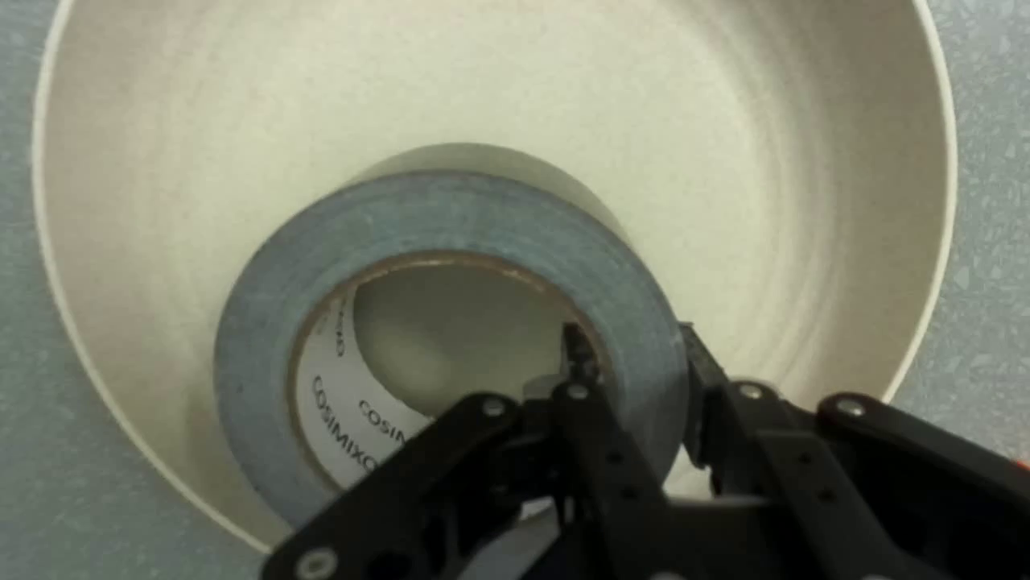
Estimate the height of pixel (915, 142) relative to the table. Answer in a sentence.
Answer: It's 3.1 cm up.
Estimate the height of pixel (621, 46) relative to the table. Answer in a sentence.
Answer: Its height is 0.0 cm.
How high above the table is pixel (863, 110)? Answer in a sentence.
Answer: Its height is 1.8 cm.
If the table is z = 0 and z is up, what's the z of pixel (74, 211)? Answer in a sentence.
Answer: It's 2.4 cm up.
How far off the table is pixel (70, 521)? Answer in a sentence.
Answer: It's 0.0 cm up.
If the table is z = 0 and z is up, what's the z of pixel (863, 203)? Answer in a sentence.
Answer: Its height is 1.7 cm.
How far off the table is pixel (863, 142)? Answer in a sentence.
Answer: Its height is 1.8 cm.
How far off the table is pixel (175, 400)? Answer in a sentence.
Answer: Its height is 2.2 cm.
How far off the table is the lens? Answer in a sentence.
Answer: The camera is at 19.5 cm.
